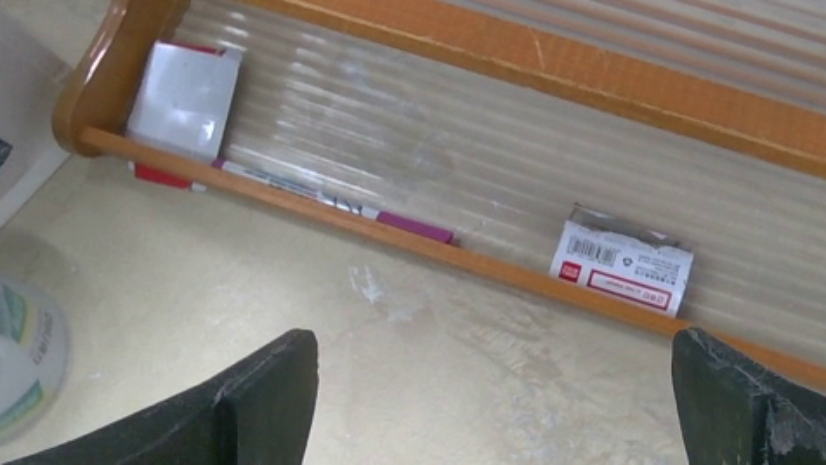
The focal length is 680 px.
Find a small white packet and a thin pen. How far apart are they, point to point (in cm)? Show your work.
Small white packet: at (184, 104), depth: about 38.6 cm
Thin pen: at (412, 226), depth: about 37.2 cm
Gap in the image plane: about 14.9 cm
Depth gap = 38.6 - 37.2 = 1.4 cm
Straight-line distance = sqrt(gap in the image plane^2 + depth gap^2) = sqrt(14.9^2 + 1.4^2) = 15.0 cm
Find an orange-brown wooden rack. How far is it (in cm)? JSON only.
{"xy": [625, 70], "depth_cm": 23.0}
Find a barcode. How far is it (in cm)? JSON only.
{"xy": [585, 250], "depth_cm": 35.6}
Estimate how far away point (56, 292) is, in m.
0.375
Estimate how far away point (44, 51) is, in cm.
36.7
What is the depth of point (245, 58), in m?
0.411
